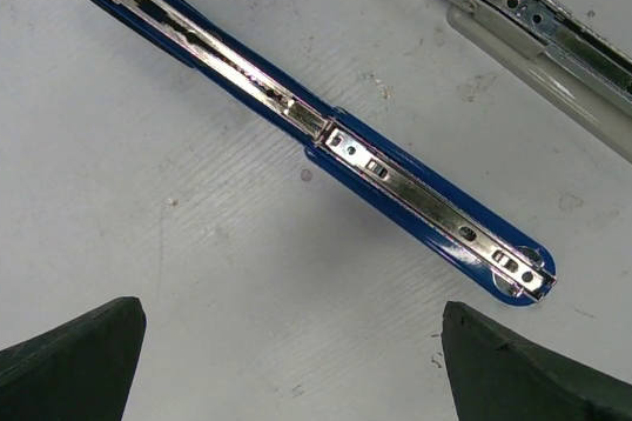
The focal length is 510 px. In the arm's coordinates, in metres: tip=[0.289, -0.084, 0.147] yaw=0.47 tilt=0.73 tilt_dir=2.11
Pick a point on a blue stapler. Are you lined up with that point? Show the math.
Blue stapler: pixel (318, 127)
Going straight down, the gripper lands at: (317, 242)
Offset right in the picture ≈ 0.002 m
Offset up in the picture ≈ 0.062 m
Picture right, in the arm's axes = (cos(yaw), sin(yaw)) = (cos(0.47), sin(0.47)) = (0.892, 0.453)
Picture up, in the arm's axes = (-sin(yaw), cos(yaw)) = (-0.453, 0.892)
Move = offset right × picture right + offset up × picture up = 0.002 × (0.892, 0.453) + 0.062 × (-0.453, 0.892) = (-0.026, 0.056) m
New position = tip + move = (0.289, -0.084) + (-0.026, 0.056) = (0.263, -0.028) m
Length of the move = √((-0.026)² + 0.056²) = 0.062 m
Lined up (within 0.02 m)? 0.062 ≥ 0.02, so no
